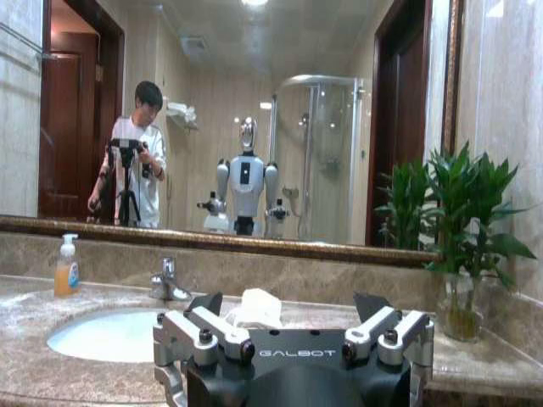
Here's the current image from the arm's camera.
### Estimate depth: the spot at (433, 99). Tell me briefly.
The distance between the lens and the spot at (433, 99) is 141.7 centimetres.

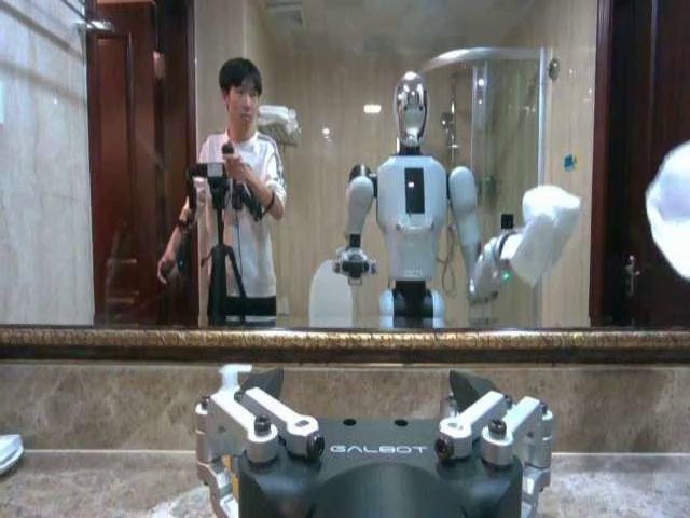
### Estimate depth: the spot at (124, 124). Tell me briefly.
The distance between the lens and the spot at (124, 124) is 195.7 centimetres.

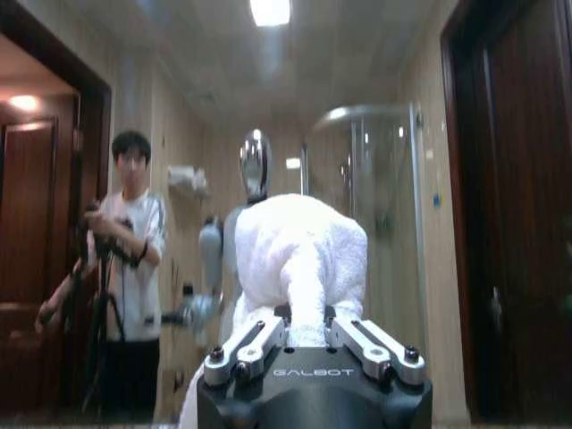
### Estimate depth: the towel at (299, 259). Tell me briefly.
The distance between the lens and the towel at (299, 259) is 20.2 centimetres.

